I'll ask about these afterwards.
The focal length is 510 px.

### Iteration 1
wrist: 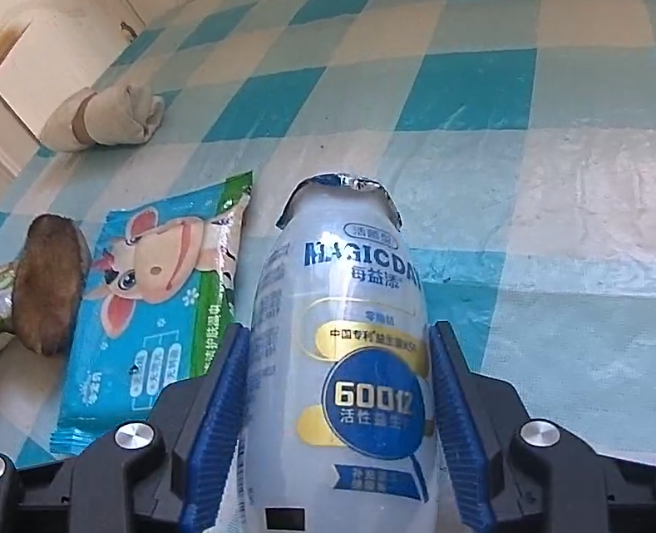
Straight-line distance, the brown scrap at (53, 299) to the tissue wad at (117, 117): thirteen centimetres.
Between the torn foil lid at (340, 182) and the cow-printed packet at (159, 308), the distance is nine centimetres.

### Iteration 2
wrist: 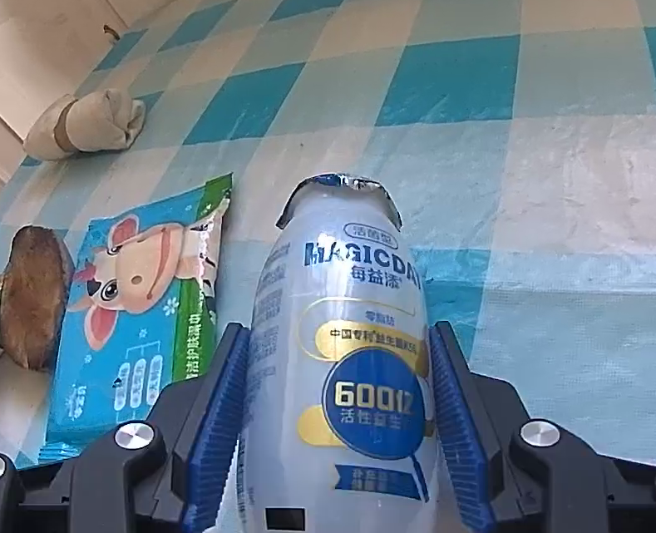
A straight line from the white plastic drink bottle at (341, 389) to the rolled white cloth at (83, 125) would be twenty-six centimetres long.

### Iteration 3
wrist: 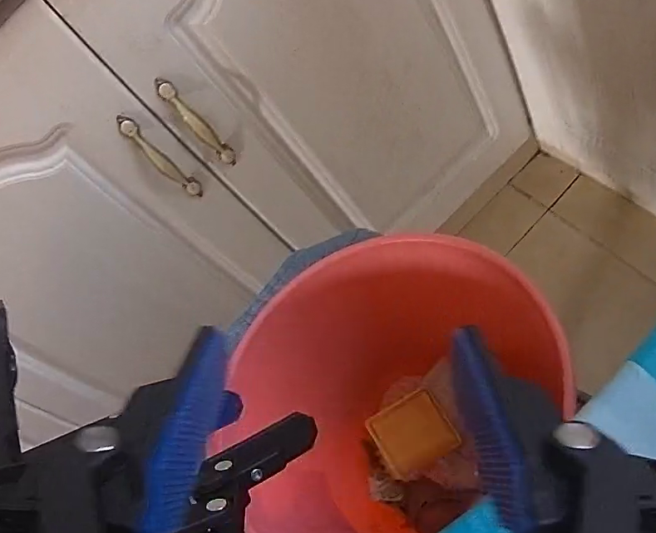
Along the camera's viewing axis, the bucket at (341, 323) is thirty-seven centimetres out.

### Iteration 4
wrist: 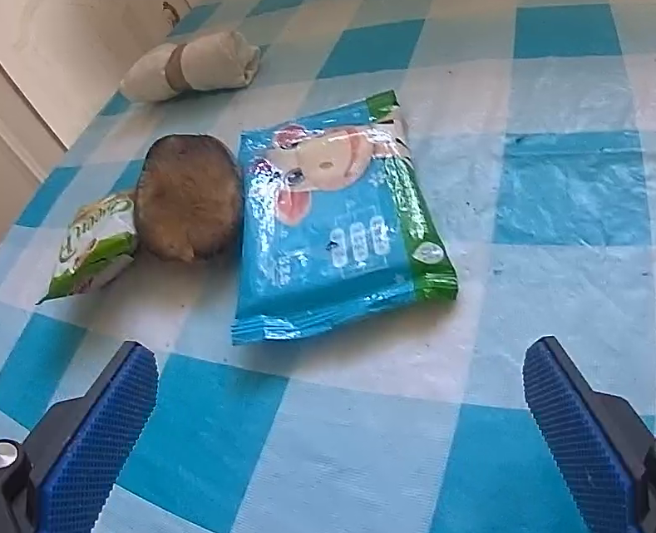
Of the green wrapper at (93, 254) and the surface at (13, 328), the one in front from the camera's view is the green wrapper at (93, 254).
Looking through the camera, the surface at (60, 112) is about seventy-four centimetres away.
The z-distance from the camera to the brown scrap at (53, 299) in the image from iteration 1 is twenty centimetres.
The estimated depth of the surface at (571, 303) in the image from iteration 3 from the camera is seventy-three centimetres.

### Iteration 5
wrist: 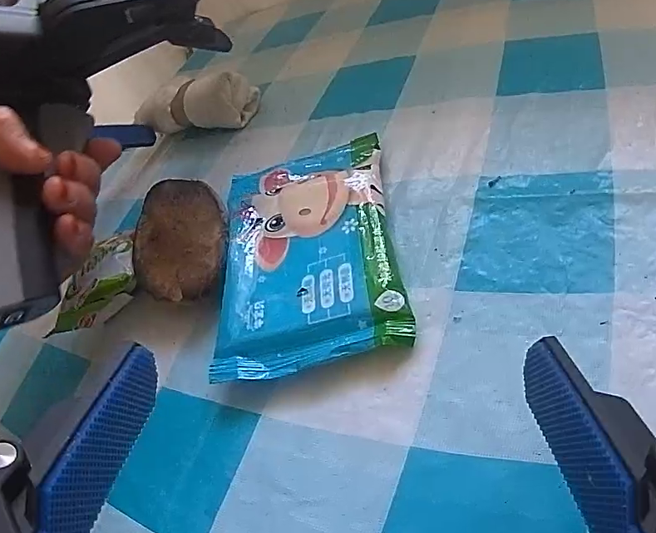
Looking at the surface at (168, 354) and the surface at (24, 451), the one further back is the surface at (168, 354).
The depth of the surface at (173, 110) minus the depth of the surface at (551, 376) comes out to twenty-two centimetres.

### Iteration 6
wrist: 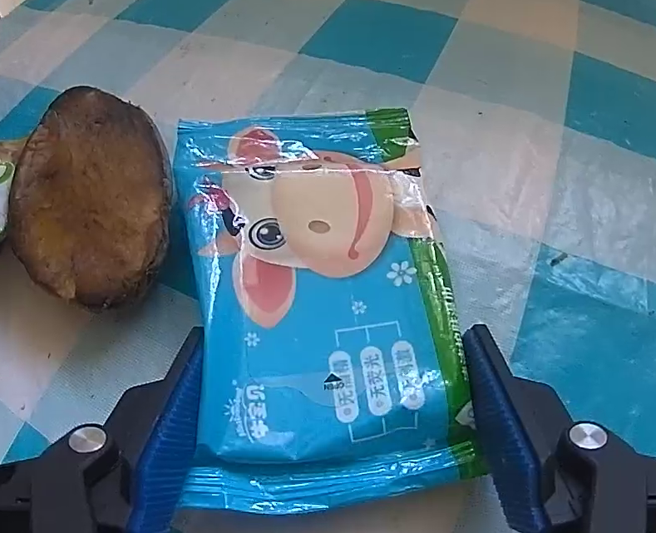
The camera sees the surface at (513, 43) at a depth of twenty centimetres.
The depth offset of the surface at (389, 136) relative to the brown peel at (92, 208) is two centimetres.
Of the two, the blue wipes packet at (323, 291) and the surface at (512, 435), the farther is the blue wipes packet at (323, 291).
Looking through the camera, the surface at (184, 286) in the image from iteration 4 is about twenty-one centimetres away.
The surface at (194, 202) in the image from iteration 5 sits twenty-four centimetres from the camera.
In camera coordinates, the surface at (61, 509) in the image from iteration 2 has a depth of seven centimetres.
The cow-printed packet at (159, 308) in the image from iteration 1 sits eighteen centimetres from the camera.
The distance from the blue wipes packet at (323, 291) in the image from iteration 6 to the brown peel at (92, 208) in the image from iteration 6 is seven centimetres.
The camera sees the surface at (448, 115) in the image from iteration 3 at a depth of sixty-eight centimetres.
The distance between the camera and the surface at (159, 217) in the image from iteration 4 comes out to twenty-one centimetres.
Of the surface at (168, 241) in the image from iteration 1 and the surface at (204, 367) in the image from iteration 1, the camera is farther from the surface at (168, 241) in the image from iteration 1.
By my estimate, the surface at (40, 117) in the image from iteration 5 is twenty-one centimetres from the camera.
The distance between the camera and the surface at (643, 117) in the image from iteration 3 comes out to fifty centimetres.
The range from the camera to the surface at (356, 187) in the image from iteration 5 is twenty-one centimetres.
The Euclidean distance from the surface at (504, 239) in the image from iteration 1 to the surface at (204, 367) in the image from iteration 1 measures ten centimetres.
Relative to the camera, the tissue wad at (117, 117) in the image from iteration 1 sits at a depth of twenty-eight centimetres.
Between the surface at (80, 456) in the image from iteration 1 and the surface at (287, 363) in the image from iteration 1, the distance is four centimetres.
